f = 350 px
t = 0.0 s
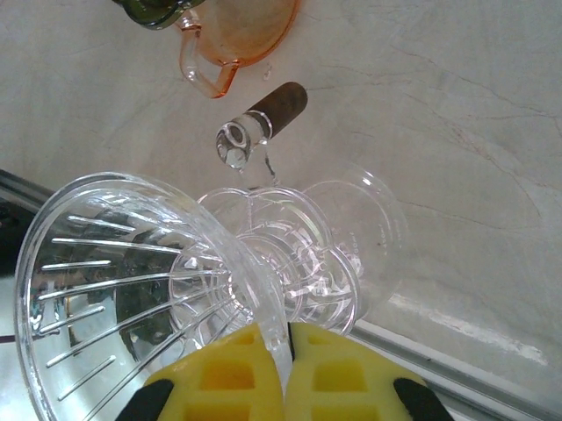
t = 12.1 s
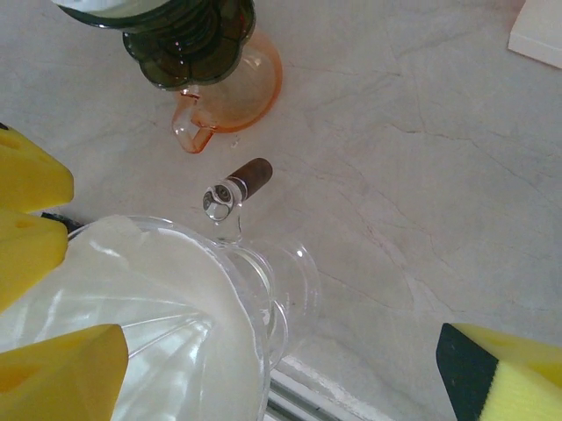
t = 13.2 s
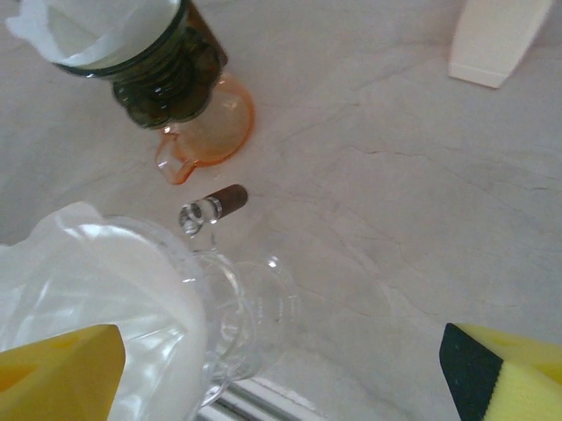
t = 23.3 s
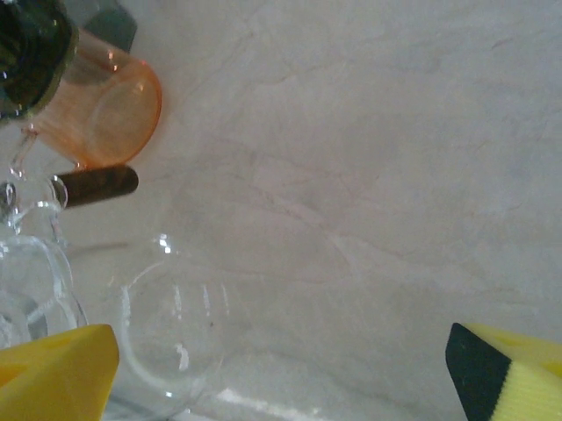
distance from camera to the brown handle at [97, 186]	0.208 meters
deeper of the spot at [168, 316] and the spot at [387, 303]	The spot at [168, 316]
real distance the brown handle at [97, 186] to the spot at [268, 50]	0.161 meters
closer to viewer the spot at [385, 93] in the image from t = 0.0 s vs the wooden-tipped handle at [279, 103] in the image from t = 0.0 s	The wooden-tipped handle at [279, 103] in the image from t = 0.0 s
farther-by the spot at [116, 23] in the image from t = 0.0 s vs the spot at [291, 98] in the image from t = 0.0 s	0.141 meters
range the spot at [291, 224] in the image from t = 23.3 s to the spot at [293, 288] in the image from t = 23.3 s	0.041 meters
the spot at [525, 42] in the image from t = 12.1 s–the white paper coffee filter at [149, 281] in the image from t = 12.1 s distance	0.338 meters
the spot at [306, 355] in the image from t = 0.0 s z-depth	0.072 meters
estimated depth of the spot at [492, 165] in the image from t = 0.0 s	0.210 meters
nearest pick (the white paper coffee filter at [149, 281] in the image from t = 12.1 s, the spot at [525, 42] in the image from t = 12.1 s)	The white paper coffee filter at [149, 281] in the image from t = 12.1 s
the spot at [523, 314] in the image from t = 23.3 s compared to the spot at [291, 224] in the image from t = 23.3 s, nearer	The spot at [523, 314] in the image from t = 23.3 s
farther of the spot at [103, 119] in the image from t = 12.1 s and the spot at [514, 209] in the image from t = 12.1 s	The spot at [103, 119] in the image from t = 12.1 s
